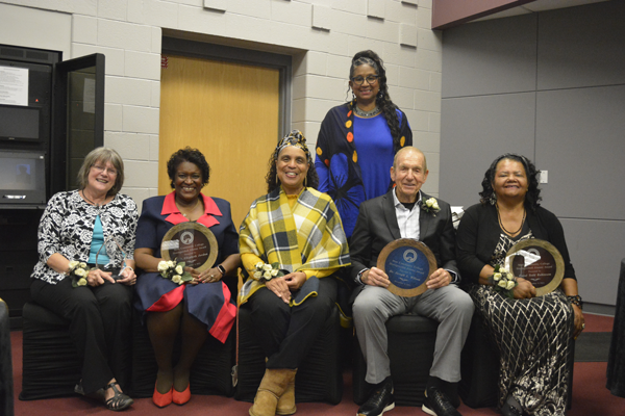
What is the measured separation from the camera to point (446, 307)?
2506 millimetres

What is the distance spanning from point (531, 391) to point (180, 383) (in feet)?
5.40

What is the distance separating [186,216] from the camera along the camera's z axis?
2867mm

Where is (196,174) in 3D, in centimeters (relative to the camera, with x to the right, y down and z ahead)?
(-62, -18, 286)

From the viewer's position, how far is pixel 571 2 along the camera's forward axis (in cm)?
455

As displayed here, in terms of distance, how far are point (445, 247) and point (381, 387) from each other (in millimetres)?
768

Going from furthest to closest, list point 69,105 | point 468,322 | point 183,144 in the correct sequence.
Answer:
1. point 183,144
2. point 69,105
3. point 468,322

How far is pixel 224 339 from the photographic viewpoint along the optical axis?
8.57 feet

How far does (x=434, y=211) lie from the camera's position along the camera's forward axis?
8.97 ft

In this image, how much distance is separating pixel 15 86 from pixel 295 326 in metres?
2.64

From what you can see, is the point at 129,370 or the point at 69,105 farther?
the point at 69,105

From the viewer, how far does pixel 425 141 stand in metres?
5.41

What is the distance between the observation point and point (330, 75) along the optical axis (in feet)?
15.9

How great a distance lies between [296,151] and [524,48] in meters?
3.22

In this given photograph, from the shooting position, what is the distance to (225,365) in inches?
105

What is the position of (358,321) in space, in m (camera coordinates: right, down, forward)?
(0.22, 0.54, 2.52)

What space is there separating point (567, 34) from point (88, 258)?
431 centimetres

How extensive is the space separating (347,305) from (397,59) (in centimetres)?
321

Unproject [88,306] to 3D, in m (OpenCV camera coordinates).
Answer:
(-1.05, 0.46, 2.49)

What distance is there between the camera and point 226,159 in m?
4.70

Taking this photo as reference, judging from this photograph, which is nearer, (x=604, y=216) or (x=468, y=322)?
(x=468, y=322)

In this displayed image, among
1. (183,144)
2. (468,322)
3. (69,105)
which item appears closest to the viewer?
(468,322)
